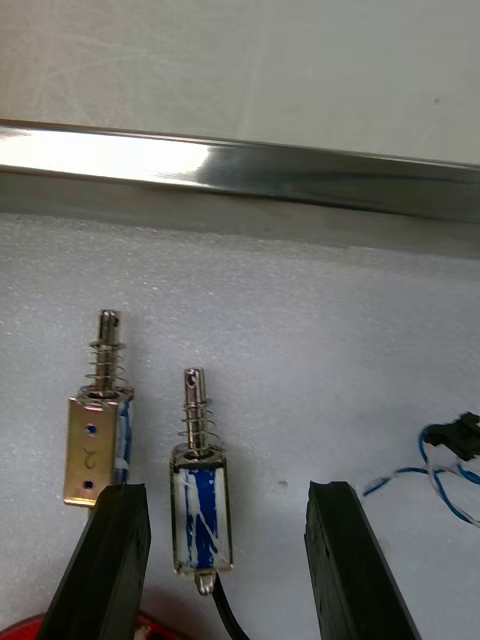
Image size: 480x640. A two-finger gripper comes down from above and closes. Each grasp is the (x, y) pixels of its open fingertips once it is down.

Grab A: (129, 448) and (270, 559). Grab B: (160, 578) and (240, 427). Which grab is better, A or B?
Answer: B

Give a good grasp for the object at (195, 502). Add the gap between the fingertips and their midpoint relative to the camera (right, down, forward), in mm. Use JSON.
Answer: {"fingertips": [[141, 520], [271, 486]], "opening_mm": 40, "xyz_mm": [-7, 57, 115]}

